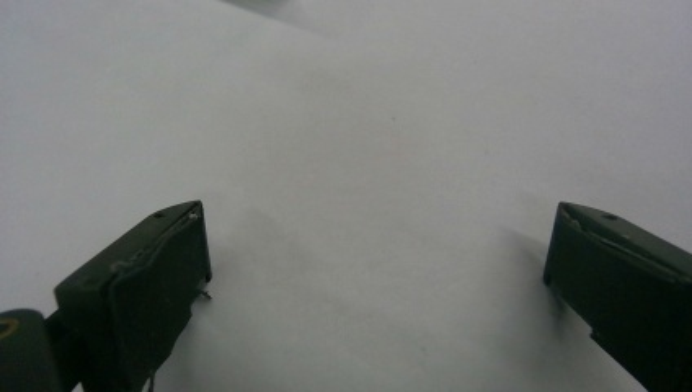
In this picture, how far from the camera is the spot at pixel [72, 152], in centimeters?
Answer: Somewhere near 11.8 centimeters.
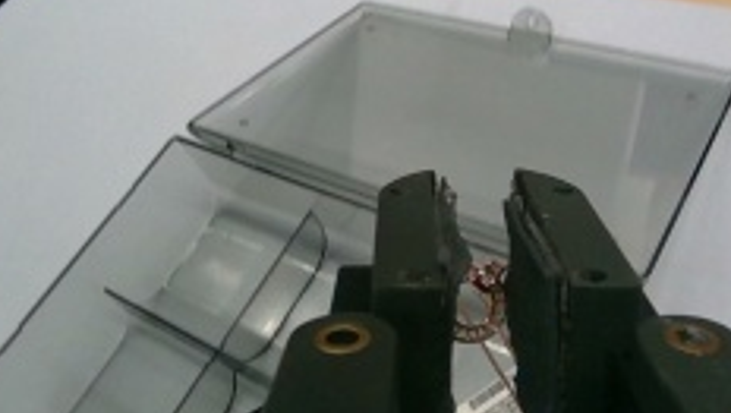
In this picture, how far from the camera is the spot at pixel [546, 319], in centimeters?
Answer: Somewhere near 8.0 centimeters.
